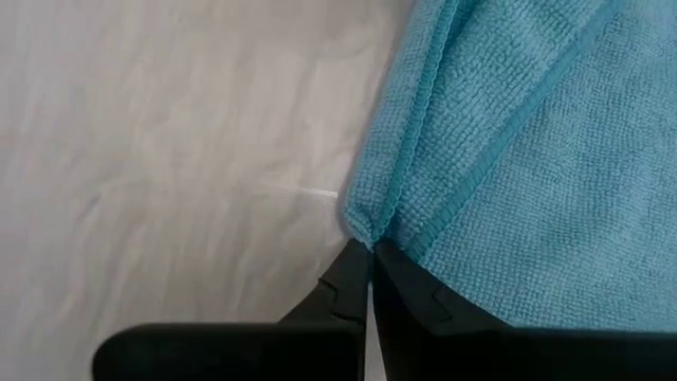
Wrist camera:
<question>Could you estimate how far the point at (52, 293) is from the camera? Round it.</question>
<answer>4 inches</answer>
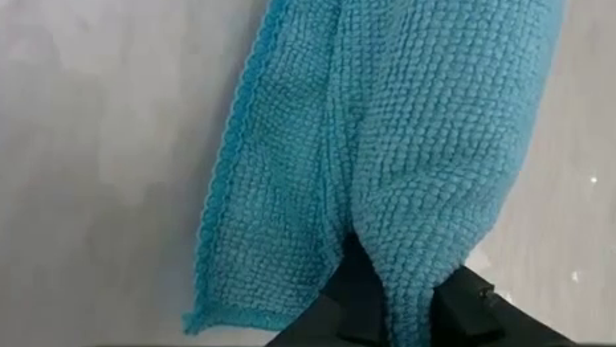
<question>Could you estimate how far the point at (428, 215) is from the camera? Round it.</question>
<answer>3 inches</answer>
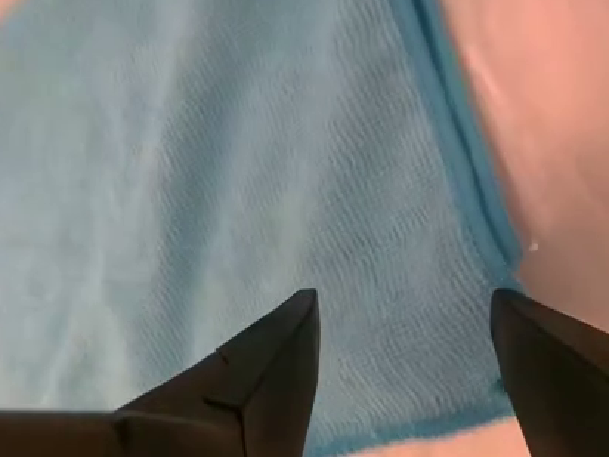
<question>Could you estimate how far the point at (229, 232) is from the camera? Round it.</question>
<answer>7 inches</answer>
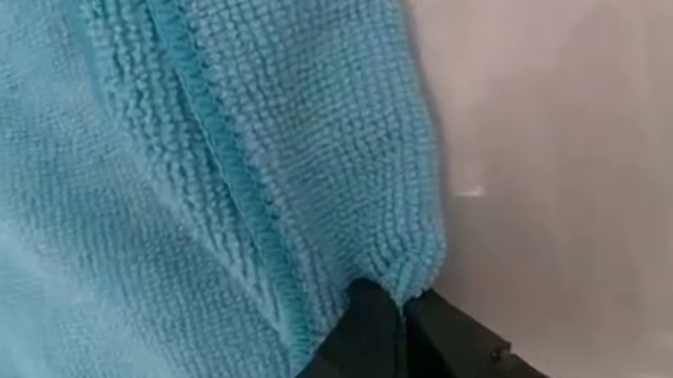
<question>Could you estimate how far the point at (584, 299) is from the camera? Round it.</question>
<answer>4 inches</answer>
